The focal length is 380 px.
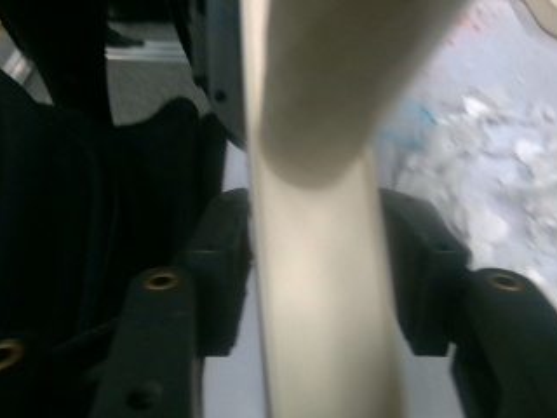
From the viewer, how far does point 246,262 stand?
0.09m

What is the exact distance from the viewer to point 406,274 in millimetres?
84

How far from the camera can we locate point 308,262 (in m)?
0.08

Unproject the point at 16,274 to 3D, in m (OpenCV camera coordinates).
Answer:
(-0.121, 0.030, 0.174)

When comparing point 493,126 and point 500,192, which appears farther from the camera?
point 493,126

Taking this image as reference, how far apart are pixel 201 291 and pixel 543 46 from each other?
0.33 meters

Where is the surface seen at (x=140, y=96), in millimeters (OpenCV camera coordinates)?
(-457, -372, 1249)

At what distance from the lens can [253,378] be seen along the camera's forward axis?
159mm

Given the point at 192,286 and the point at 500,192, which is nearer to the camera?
the point at 192,286

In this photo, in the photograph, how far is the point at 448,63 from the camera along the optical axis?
10.55 inches

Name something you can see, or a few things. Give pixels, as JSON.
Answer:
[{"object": "blurred handle", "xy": [340, 79]}]

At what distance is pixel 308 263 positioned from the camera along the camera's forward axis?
0.08 m

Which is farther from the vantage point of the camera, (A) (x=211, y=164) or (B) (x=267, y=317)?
(A) (x=211, y=164)

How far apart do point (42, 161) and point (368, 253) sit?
7.86 inches

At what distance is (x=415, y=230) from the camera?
0.272ft

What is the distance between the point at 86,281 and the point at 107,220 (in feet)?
0.13

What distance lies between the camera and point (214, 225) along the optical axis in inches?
3.54

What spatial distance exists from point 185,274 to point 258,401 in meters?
0.10
